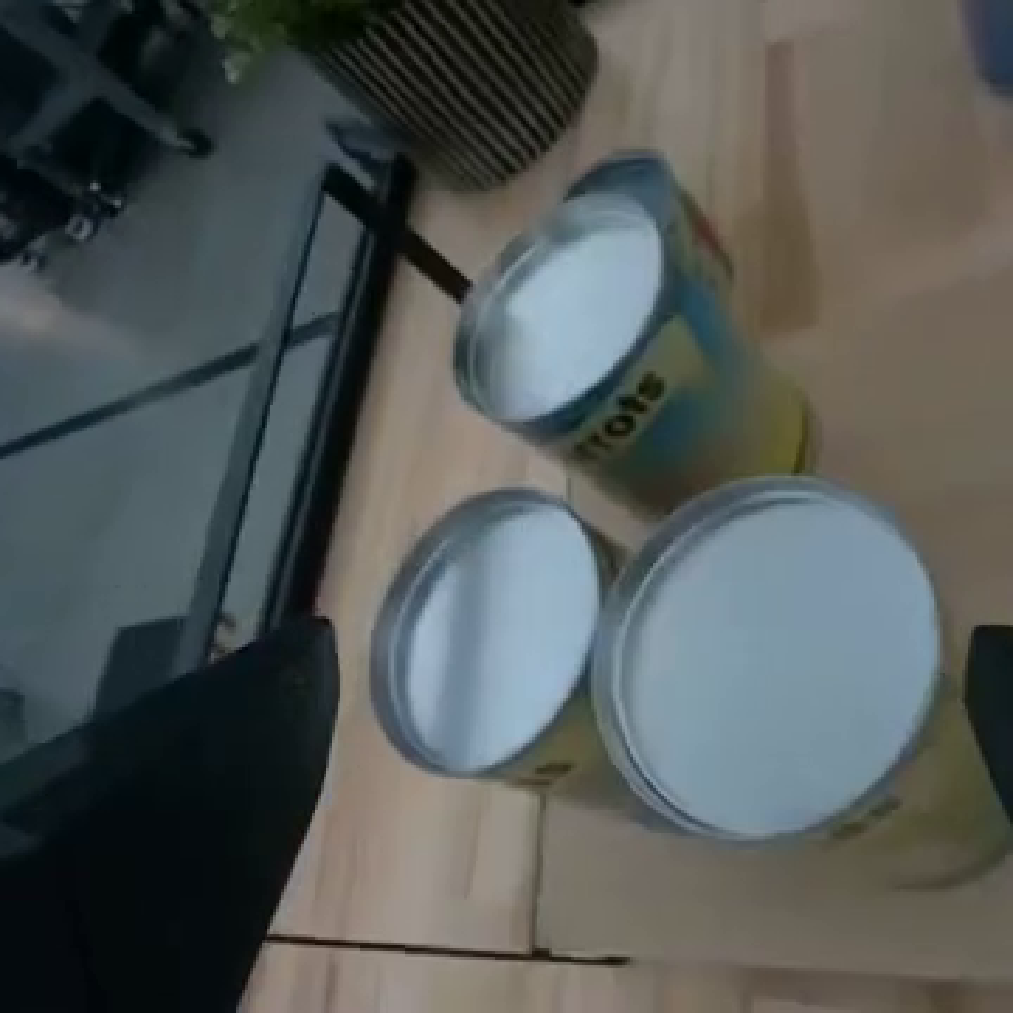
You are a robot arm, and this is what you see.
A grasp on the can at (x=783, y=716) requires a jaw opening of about 2.5 in.
